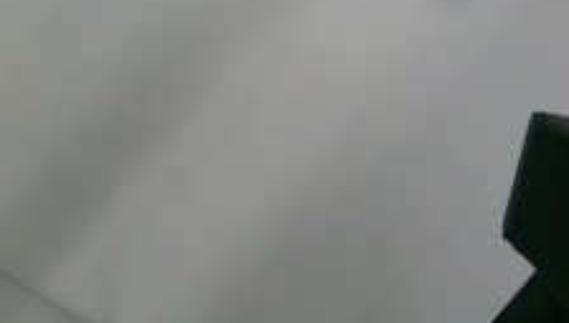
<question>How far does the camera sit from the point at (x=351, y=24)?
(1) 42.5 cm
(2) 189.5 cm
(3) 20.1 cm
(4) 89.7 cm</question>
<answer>(3)</answer>
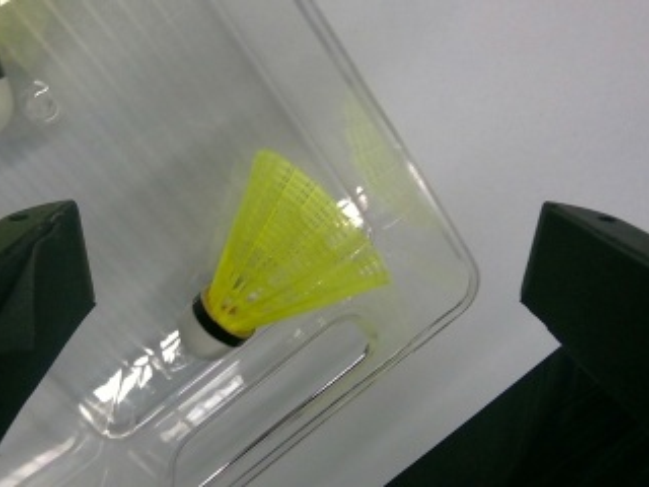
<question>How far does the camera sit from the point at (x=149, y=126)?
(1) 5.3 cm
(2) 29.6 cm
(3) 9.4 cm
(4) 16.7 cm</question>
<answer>(4)</answer>
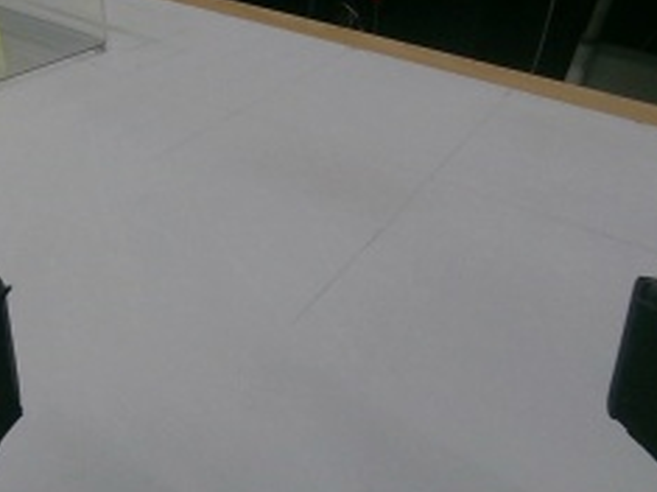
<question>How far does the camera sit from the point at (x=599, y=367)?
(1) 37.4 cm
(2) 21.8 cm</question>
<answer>(2)</answer>
